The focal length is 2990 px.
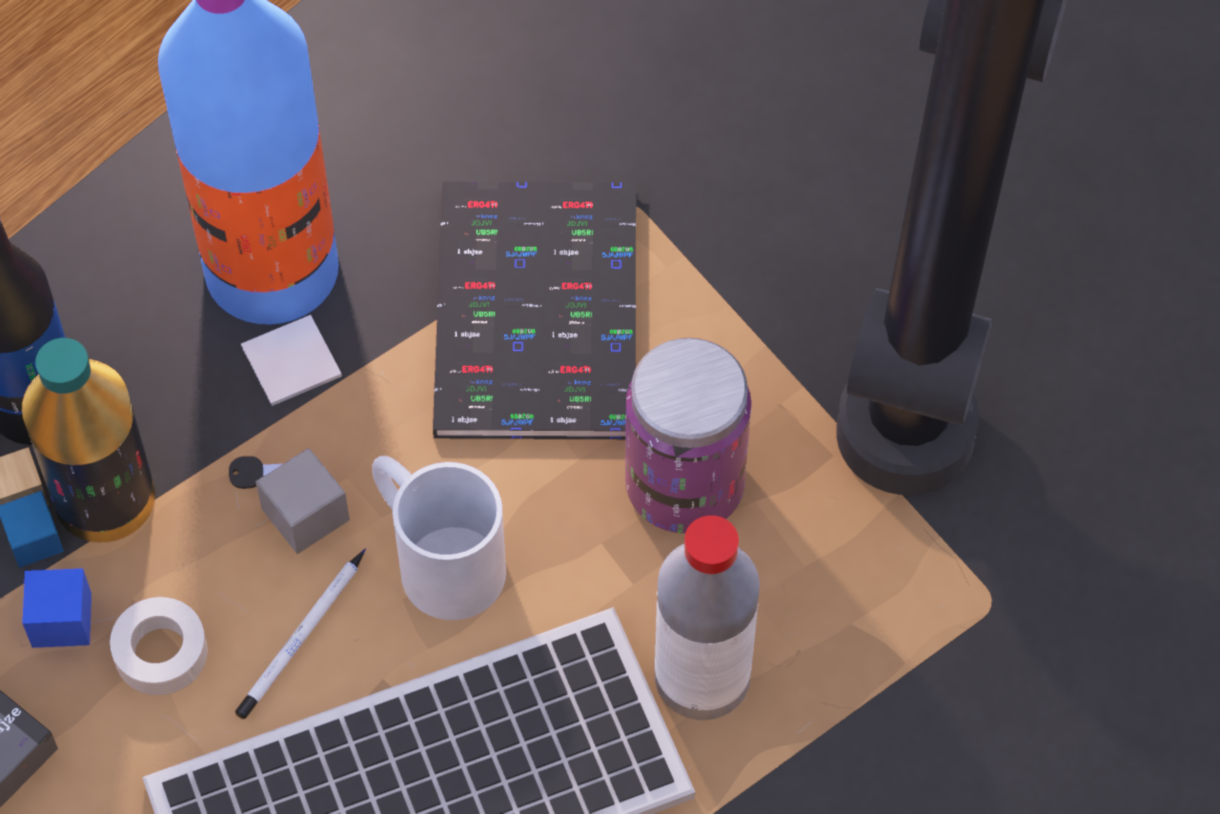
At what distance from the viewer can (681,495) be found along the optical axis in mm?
1817

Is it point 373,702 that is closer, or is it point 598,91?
point 373,702

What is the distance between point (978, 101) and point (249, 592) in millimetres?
559

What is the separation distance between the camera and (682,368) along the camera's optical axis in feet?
5.845

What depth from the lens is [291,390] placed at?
1914 mm

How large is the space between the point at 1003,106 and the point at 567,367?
40.6 centimetres

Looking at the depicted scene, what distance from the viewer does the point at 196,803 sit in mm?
1761

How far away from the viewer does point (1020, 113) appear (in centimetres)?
202.4

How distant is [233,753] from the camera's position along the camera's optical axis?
1.780 meters

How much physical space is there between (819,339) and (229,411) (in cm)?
38.2

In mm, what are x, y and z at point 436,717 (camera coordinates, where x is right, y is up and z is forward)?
(-104, -185, 1788)

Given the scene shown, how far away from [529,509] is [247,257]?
23.6cm

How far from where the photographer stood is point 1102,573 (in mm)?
1855

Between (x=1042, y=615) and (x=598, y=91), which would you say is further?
(x=598, y=91)

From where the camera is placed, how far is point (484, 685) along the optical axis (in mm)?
1799

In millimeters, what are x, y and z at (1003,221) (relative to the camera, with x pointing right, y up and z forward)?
(260, 123, 1982)
